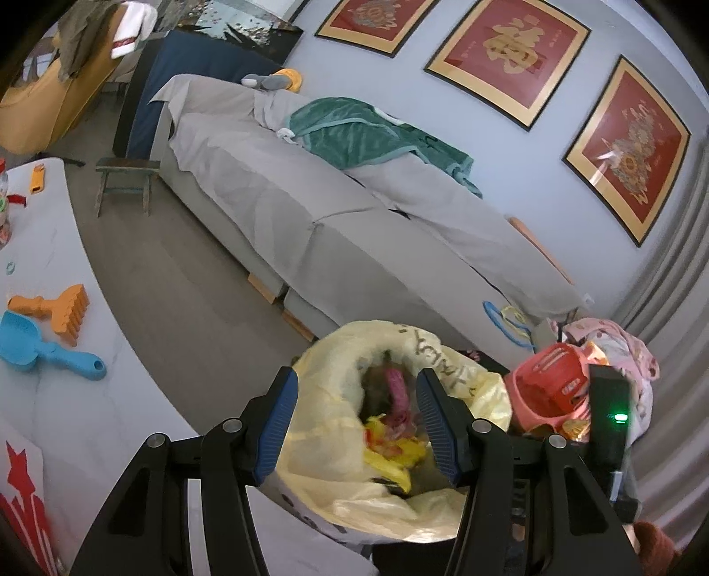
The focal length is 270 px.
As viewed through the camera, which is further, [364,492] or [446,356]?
[446,356]

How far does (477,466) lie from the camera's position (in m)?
0.06

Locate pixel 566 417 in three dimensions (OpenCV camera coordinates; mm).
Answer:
(304, 169, 279)

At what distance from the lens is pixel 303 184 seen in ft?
2.90

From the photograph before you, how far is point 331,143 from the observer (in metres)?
1.23

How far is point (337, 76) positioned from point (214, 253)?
4.539 ft

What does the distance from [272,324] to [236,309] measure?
138 millimetres

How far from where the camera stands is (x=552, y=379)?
42.2 cm

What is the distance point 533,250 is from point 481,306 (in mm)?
588

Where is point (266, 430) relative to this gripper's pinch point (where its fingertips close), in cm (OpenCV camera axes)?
(-2.8, 0.6, -5.5)

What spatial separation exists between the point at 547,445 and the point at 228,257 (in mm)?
1159

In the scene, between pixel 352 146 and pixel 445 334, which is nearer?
pixel 445 334

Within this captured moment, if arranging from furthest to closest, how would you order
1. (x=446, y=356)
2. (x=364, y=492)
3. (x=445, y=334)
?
(x=445, y=334) > (x=446, y=356) > (x=364, y=492)

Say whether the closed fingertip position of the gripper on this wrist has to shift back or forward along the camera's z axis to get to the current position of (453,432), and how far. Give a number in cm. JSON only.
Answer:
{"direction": "back", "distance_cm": 5.7}

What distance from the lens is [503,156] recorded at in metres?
1.14

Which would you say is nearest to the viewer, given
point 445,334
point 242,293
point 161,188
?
point 445,334

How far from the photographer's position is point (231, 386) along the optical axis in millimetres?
692

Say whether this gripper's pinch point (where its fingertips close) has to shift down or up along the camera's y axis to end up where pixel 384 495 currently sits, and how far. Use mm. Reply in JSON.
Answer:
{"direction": "down", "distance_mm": 96}

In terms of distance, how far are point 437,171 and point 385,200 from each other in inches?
11.51

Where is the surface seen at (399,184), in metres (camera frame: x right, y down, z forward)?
(0.208, -0.551, 1.201)

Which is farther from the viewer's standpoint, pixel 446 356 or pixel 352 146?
pixel 352 146

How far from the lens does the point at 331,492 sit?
0.467 feet

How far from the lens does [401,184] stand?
1199 millimetres

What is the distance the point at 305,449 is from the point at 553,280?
52.31 inches

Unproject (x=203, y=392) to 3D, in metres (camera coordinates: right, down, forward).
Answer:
(-0.417, 0.252, 0.633)

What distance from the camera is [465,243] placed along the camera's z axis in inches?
45.48

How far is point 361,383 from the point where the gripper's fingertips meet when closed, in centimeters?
12.6
